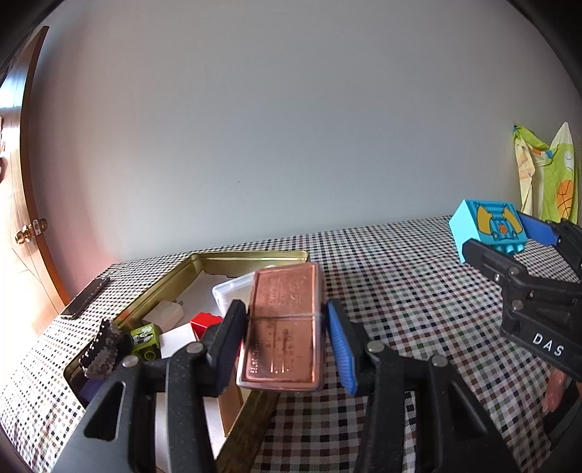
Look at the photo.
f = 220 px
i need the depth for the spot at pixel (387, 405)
Somewhere near 47 mm.
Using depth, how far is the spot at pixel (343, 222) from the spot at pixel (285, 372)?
Around 437 mm.
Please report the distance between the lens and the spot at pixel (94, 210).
It's 486 mm away.
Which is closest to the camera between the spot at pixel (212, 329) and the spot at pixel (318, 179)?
The spot at pixel (212, 329), I think.
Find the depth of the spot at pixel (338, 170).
Its depth is about 442 mm.
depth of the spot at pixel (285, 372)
About 90 mm.
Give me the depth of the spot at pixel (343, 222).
Maybe 490 mm.
